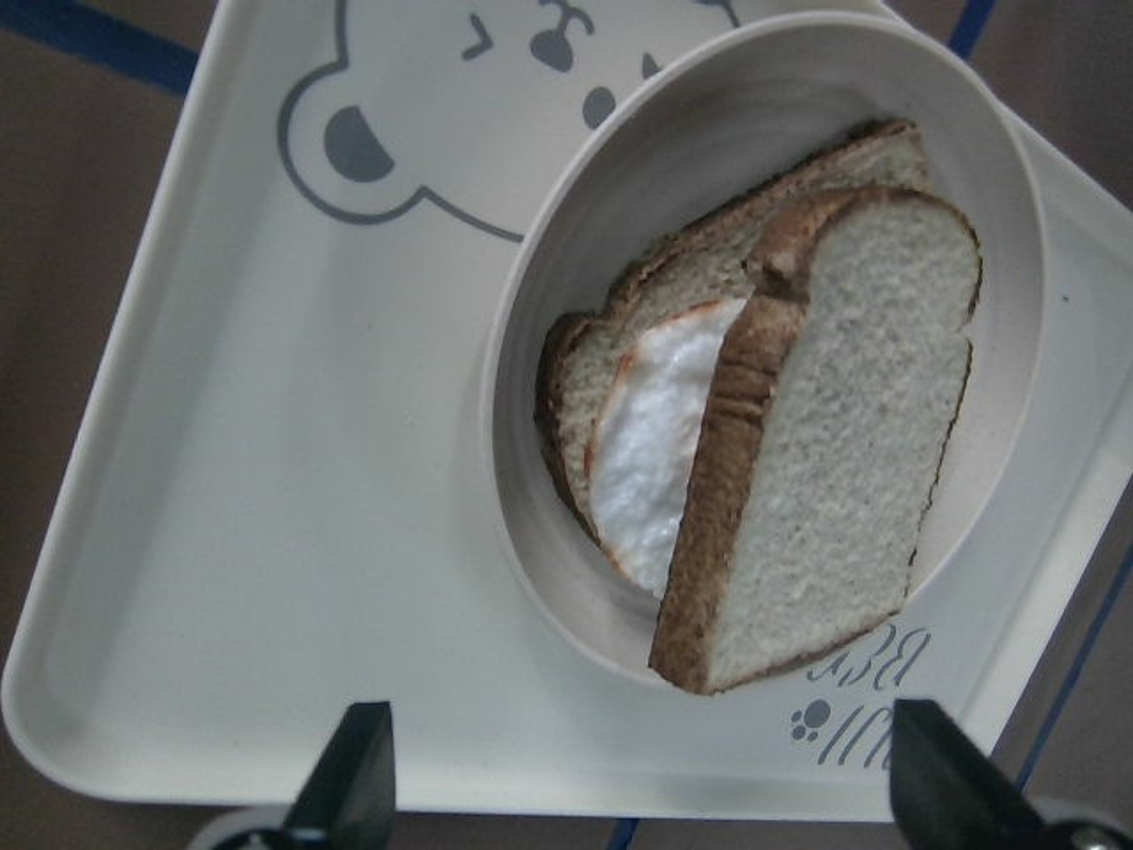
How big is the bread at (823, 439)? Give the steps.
Actual span ≈ 13.1 cm
Opposite edges: (765, 671), (886, 189)
Span in the image = √((886 - 765)² + (671 - 189)²) = 497 px
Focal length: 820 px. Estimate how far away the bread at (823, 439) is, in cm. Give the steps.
Distance = focal length × actual span / span in the image = 820 × 13.1 / 497 = 21.6 cm
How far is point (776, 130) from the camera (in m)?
0.221
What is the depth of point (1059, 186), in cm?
28.5
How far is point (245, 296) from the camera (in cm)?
18.7
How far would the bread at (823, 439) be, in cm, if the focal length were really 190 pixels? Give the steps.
Distance = focal length × actual span / span in the image = 190 × 13.1 / 497 = 5.0 cm
